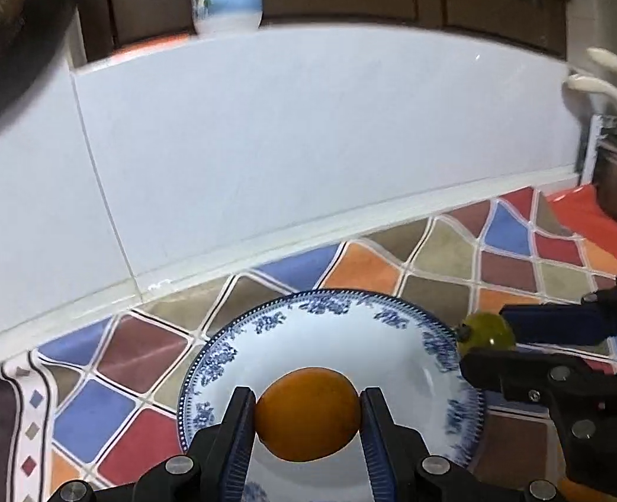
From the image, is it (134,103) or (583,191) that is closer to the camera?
(134,103)

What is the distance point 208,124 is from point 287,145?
73mm

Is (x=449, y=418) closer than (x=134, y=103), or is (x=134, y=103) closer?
(x=449, y=418)

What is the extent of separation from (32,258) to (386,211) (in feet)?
1.15

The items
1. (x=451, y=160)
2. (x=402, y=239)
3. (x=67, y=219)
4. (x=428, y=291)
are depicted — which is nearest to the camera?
(x=67, y=219)

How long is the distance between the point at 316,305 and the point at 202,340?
108mm

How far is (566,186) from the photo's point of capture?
523 millimetres

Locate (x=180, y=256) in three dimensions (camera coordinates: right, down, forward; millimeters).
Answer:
(-115, 3, 315)

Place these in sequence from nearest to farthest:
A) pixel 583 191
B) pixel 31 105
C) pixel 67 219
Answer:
1. pixel 31 105
2. pixel 67 219
3. pixel 583 191

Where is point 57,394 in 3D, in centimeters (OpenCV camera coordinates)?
(-23.4, 12.3, 25.9)

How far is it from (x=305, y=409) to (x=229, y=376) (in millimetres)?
176

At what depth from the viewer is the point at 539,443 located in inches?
7.45

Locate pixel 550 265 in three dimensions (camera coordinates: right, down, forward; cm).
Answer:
(29.1, 0.7, 37.0)

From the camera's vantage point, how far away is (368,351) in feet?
0.92

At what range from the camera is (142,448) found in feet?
0.70

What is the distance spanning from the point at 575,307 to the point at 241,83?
0.895 feet

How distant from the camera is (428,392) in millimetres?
238

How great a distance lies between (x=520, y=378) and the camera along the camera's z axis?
109 millimetres

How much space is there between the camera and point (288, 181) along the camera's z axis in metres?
0.33

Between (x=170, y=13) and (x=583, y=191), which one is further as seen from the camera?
(x=583, y=191)

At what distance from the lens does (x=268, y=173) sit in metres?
0.32

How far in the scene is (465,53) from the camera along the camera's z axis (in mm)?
345

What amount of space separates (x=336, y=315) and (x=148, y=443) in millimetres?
189
